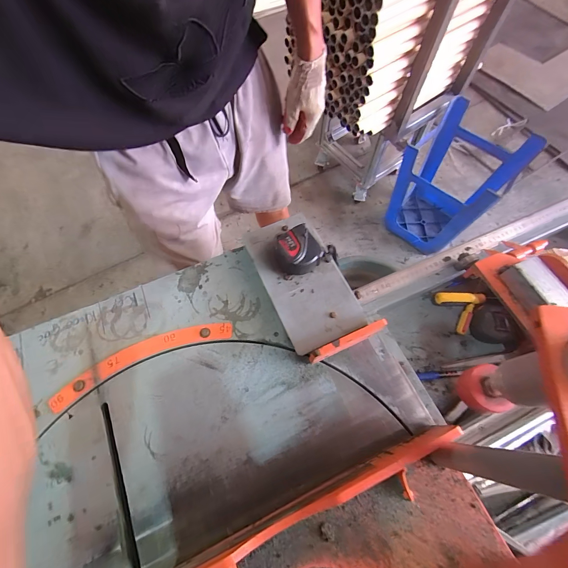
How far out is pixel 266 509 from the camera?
1.168 feet

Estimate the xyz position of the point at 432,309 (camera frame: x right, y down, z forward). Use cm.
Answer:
(27.6, 4.6, 57.0)

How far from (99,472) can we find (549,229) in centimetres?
81.4

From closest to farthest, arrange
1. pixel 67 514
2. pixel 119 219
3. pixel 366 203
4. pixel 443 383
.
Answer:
pixel 67 514, pixel 443 383, pixel 119 219, pixel 366 203

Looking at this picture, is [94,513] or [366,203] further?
[366,203]

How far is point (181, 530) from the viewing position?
0.34 metres

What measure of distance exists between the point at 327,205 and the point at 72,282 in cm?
107.6

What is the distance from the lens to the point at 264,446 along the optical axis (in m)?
0.39

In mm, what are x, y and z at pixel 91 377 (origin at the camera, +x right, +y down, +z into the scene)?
(-258, 126, 411)

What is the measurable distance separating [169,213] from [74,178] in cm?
107.1

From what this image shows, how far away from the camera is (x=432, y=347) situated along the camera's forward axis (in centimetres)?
54.0

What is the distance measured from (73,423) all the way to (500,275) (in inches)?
25.01

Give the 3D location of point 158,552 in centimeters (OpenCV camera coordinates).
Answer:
(-13.8, 29.5, 33.7)

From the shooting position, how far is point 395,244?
132.8cm

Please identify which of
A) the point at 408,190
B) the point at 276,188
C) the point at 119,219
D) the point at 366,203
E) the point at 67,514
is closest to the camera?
the point at 67,514

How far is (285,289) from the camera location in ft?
1.42

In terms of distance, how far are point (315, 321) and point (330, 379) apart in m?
0.08

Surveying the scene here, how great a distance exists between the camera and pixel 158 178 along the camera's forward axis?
538 millimetres

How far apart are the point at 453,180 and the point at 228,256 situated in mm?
1291

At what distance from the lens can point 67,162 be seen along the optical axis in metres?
1.32

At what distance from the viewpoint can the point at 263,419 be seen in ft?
1.31

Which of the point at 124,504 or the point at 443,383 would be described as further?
the point at 443,383

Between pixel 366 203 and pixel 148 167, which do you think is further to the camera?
pixel 366 203
